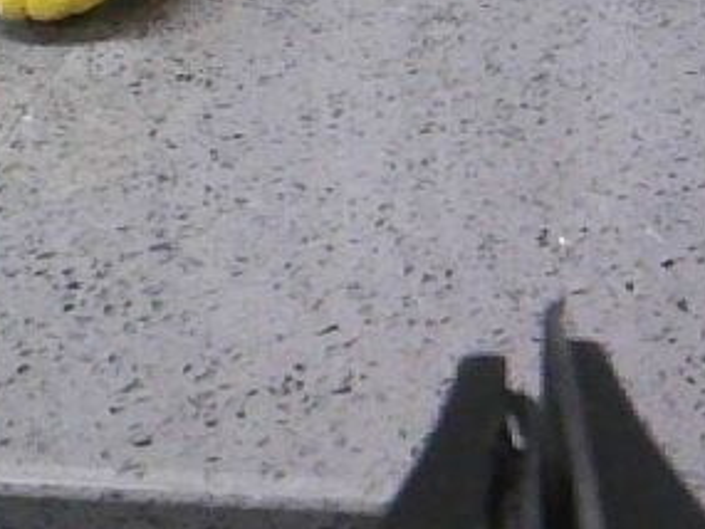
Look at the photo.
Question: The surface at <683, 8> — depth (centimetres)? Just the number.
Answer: 29.0

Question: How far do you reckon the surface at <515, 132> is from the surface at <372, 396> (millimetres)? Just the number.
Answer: 79

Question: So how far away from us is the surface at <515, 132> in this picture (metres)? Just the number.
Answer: 0.254

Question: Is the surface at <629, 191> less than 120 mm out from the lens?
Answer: no

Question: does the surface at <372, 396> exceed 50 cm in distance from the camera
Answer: no

